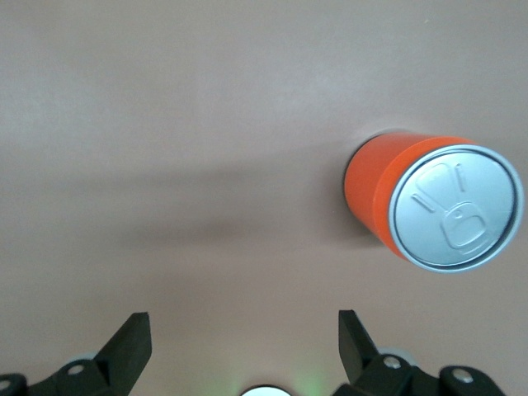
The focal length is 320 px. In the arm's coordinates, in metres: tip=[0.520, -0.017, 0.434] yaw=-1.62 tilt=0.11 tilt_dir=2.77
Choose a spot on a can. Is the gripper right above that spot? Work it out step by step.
Can: pixel (440, 198)
Where the gripper would land: (265, 181)
Error right in the image ~ 0.218 m
Error up in the image ~ 0.010 m, after correcting for the viewing angle (in raw pixels, the point is below the landing spot)
Image right, in the arm's axes = (cos(yaw), sin(yaw)) = (cos(-1.62), sin(-1.62)) = (-0.049, -0.999)
Image up, in the arm's axes = (-sin(yaw), cos(yaw)) = (0.999, -0.049)
Move = error right * image right + error up * image up = 0.218 * (-0.049, -0.999) + 0.010 * (0.999, -0.049) = (-0.001, -0.218) m
New position = tip + move = (0.520, -0.017) + (-0.001, -0.218) = (0.519, -0.235) m
Length of the move = sqrt((-0.001)**2 + (-0.218)**2) = 0.218 m
Lined up (within 0.02 m)? 0.218 >= 0.02, so no
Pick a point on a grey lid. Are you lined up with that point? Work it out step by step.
Grey lid: pixel (457, 202)
Where the gripper would land: (265, 181)
Error right in the image ~ 0.238 m
Error up in the image ~ 0.005 m, after correcting for the viewing angle (in raw pixels, the point is below the landing spot)
Image right, in the arm's axes = (cos(yaw), sin(yaw)) = (cos(-1.62), sin(-1.62)) = (-0.049, -0.999)
Image up, in the arm's axes = (-sin(yaw), cos(yaw)) = (0.999, -0.049)
Move = error right * image right + error up * image up = 0.238 * (-0.049, -0.999) + 0.005 * (0.999, -0.049) = (-0.007, -0.238) m
New position = tip + move = (0.520, -0.017) + (-0.007, -0.238) = (0.513, -0.255) m
Length of the move = sqrt((-0.007)**2 + (-0.238)**2) = 0.238 m
Lined up (within 0.02 m)? 0.238 >= 0.02, so no
